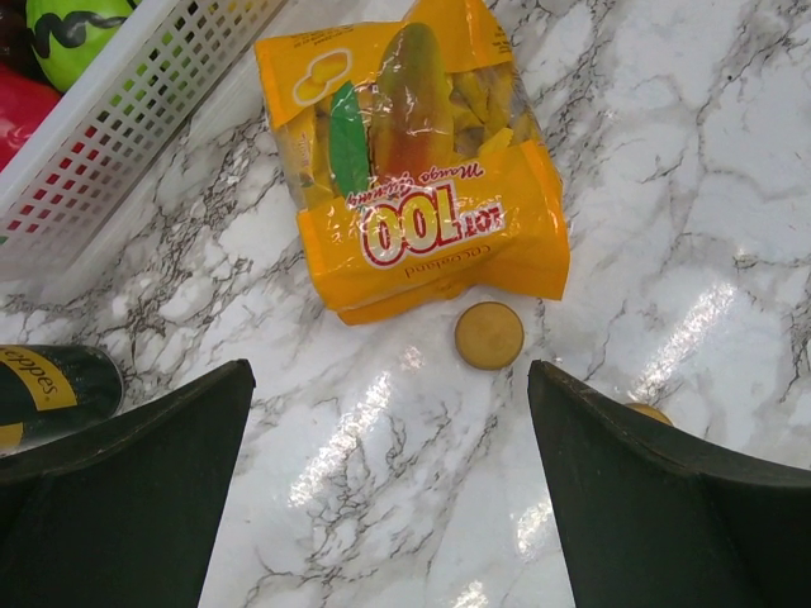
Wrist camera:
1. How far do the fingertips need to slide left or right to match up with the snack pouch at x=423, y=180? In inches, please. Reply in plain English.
0.5 inches right or so.
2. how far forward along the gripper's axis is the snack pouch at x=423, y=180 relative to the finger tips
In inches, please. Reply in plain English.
That'd be 4.6 inches.
